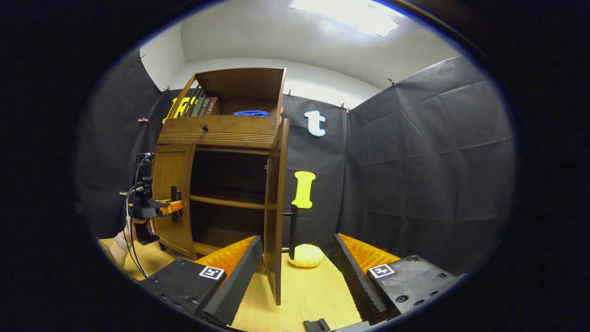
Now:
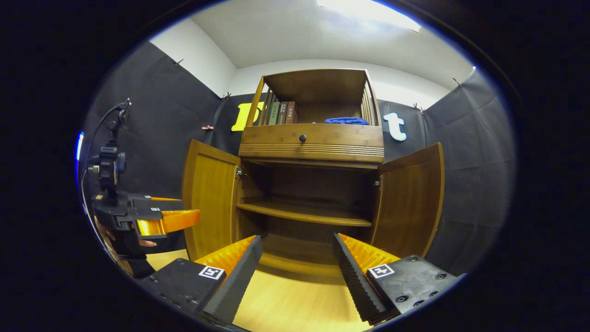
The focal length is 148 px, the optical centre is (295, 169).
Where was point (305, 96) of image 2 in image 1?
[229, 92]
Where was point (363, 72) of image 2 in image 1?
[282, 70]
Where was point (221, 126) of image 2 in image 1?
[154, 118]
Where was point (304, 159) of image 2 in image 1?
[206, 146]
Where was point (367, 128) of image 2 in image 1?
[262, 119]
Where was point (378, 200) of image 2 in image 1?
[267, 182]
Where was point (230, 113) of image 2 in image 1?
[164, 106]
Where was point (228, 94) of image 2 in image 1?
[168, 88]
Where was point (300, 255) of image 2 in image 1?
[216, 242]
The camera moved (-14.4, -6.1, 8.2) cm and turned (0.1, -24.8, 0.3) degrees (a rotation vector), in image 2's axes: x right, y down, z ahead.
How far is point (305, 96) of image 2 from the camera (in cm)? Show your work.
Same point in image 1: (229, 92)
Lens distortion: too large to triangulate
Depth by eye ≈ 88.1 cm
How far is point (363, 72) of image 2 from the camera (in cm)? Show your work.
Same point in image 1: (282, 70)
Lens distortion: too large to triangulate
Depth by eye ≈ 56.4 cm
